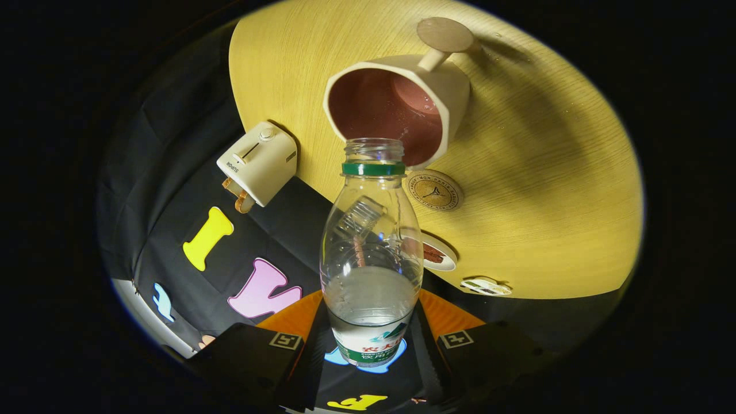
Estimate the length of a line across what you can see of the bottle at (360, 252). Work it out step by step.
Physical span: about 5.6 cm
Endpoints: (320, 252), (422, 252)
Span in pixels = 422 - 320 = 102 px
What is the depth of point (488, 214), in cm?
26.8
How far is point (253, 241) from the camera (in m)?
0.599
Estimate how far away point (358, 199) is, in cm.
8.8
